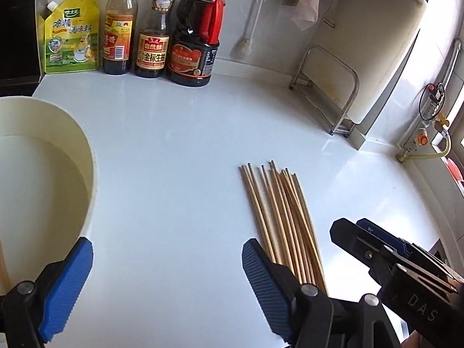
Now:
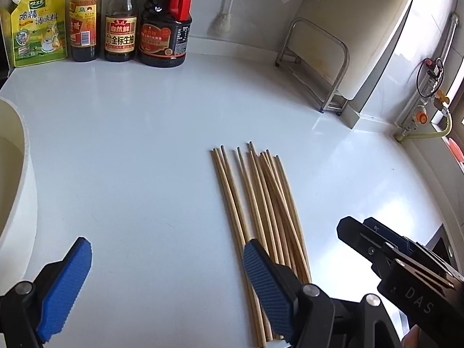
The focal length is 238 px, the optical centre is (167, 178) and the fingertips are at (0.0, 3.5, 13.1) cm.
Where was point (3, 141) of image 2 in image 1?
[49, 145]
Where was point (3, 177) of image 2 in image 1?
[53, 181]
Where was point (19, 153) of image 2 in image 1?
[70, 160]
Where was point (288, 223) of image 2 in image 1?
[306, 234]
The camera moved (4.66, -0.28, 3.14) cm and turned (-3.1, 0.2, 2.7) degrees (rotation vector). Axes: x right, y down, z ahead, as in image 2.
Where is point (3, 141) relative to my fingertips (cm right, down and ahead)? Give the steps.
In image 1: (49, 145)
Lens distortion: too large to triangulate
Depth by eye ≈ 23.9 cm
Right of the camera ≈ -20.1 cm
Down from the camera ≈ -4.6 cm
Offset = (right, down, depth) - fingertips = (-20.1, -4.6, 23.9) - (0.0, 3.5, 13.1) = (-20.1, -8.1, 10.8) cm
Would closing now pinch that exact spot? no
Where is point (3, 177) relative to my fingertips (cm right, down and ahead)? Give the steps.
In image 1: (53, 181)
Lens distortion: too large to triangulate
Depth by eye ≈ 21.0 cm
Right of the camera ≈ -17.5 cm
Down from the camera ≈ -0.2 cm
Offset = (right, down, depth) - fingertips = (-17.5, -0.2, 21.0) - (0.0, 3.5, 13.1) = (-17.5, -3.7, 7.9) cm
Would closing now pinch that exact spot? no
